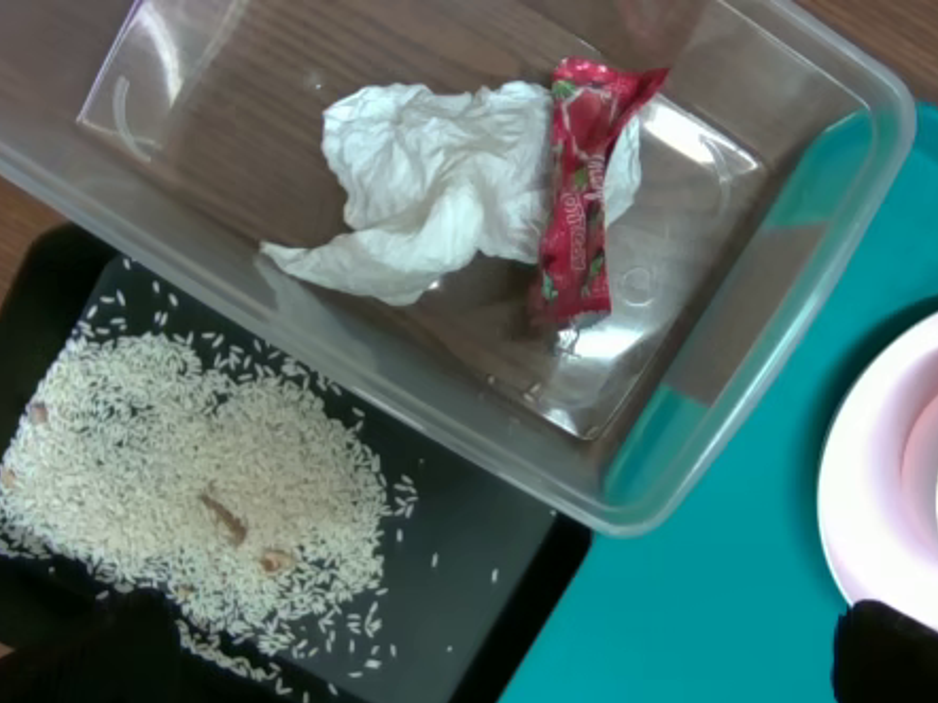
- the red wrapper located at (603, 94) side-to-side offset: right: 4 cm
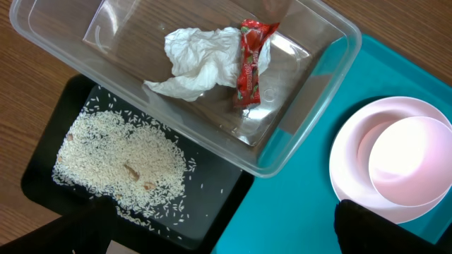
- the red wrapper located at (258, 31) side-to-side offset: right: 4 cm
